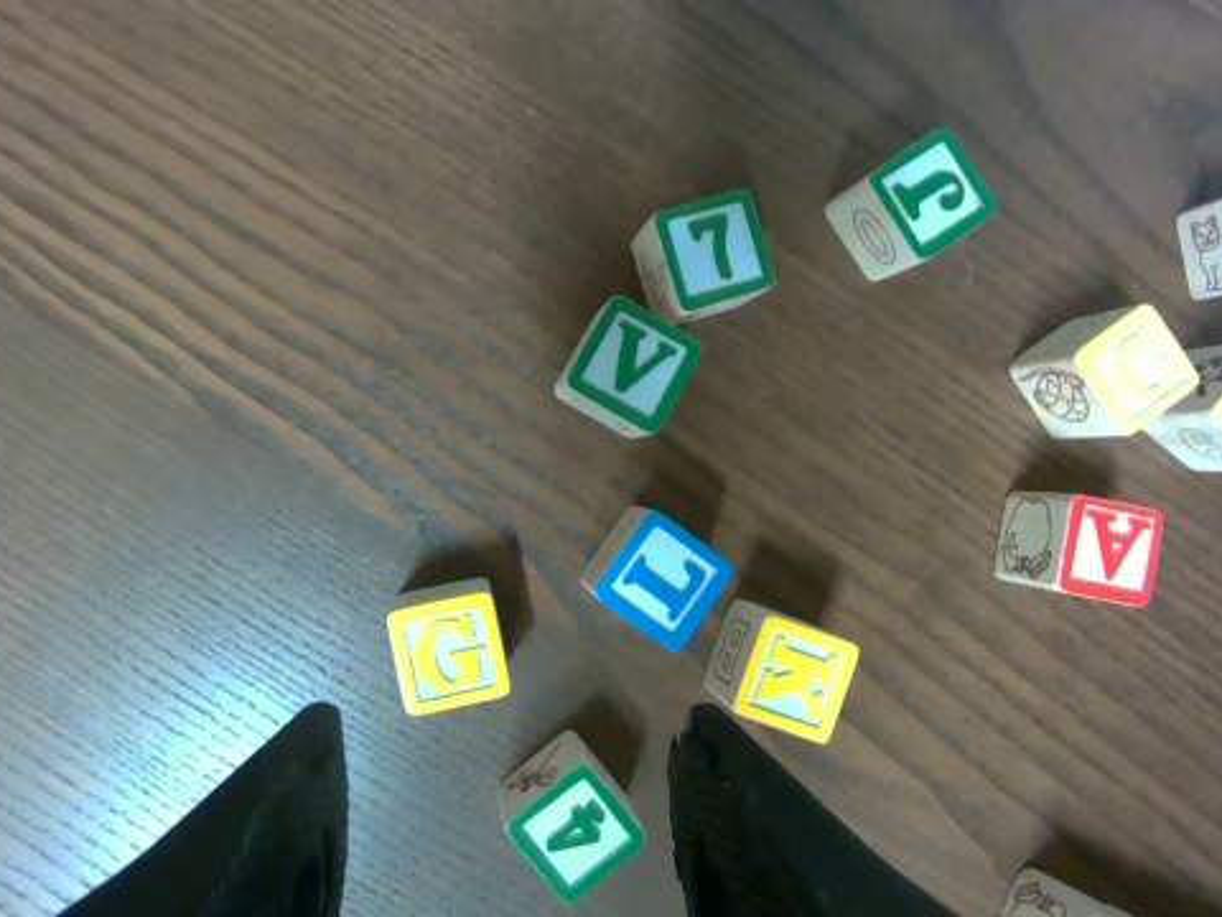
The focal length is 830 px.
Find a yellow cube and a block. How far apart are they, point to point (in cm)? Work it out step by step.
Yellow cube: pixel (441, 620), depth ≈ 23.0 cm
Block: pixel (917, 205), depth ≈ 23.9 cm
Offset in the image plane ≈ 18.2 cm
Depth offset = 23.9 - 23.0 = 0.9 cm
Total distance = √(offset in the image plane² + depth offset²) = √(18.2² + 0.9²) = 18.2 cm
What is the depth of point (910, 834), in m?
0.268
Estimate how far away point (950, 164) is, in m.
0.240
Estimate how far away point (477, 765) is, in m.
0.260
